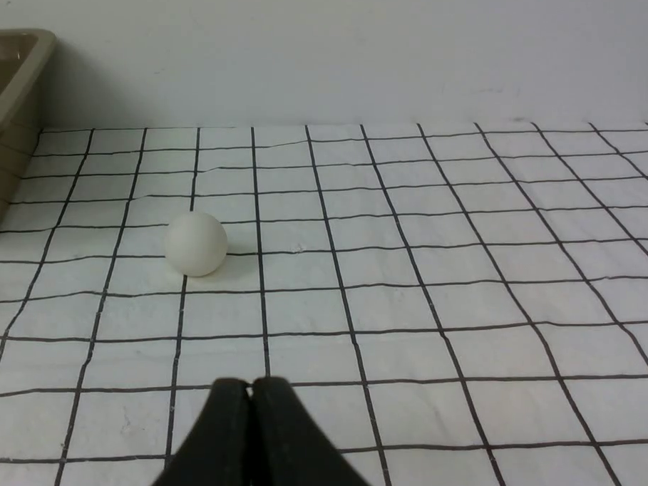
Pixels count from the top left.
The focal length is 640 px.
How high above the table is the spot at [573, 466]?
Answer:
0.000 metres
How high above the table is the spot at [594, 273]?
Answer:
0.000 metres
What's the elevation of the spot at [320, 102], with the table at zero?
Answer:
0.021 metres
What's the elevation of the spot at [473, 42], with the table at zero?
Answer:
0.070 metres
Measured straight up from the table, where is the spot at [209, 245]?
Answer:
0.024 metres
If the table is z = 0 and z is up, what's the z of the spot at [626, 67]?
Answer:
0.047 metres
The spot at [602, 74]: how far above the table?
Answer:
0.041 metres
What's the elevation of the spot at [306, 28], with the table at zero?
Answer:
0.085 metres
